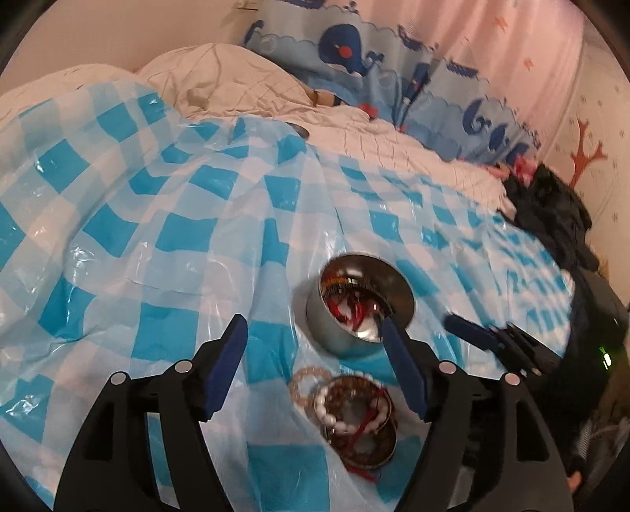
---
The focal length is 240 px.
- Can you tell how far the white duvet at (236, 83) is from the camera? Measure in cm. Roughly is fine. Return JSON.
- {"estimate_cm": 62}
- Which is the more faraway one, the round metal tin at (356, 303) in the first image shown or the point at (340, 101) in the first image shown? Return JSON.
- {"estimate": "point at (340, 101) in the first image shown"}
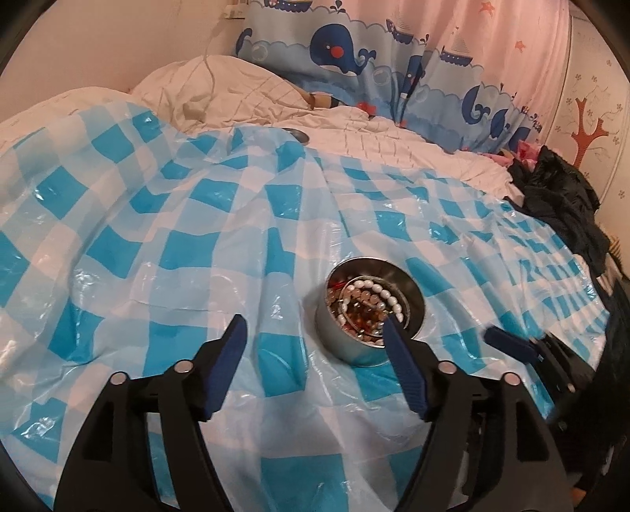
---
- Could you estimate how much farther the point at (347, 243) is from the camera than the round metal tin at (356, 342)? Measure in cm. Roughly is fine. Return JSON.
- {"estimate_cm": 12}
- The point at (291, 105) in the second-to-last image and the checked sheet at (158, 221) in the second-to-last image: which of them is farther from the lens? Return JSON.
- {"estimate": "point at (291, 105) in the second-to-last image"}
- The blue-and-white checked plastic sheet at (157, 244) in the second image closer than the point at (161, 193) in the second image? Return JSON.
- {"estimate": true}
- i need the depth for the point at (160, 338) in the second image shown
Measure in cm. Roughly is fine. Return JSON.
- {"estimate_cm": 17}
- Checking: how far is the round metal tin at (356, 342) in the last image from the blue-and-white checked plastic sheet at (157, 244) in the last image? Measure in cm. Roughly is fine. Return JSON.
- {"estimate_cm": 20}
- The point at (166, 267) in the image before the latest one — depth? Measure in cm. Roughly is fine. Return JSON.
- {"estimate_cm": 18}
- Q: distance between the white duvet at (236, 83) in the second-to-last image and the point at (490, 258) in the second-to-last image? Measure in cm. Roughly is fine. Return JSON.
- {"estimate_cm": 86}
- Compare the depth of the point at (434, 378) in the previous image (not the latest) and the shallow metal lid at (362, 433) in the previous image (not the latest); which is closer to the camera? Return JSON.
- {"estimate": "point at (434, 378) in the previous image (not the latest)"}
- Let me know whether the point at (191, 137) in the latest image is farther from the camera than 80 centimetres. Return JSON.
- {"estimate": false}
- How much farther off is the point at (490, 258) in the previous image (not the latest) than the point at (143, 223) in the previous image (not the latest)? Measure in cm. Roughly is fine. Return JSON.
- {"estimate_cm": 15}
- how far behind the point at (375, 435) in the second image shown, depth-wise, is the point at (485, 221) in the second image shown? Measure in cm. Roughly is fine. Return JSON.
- {"estimate_cm": 30}
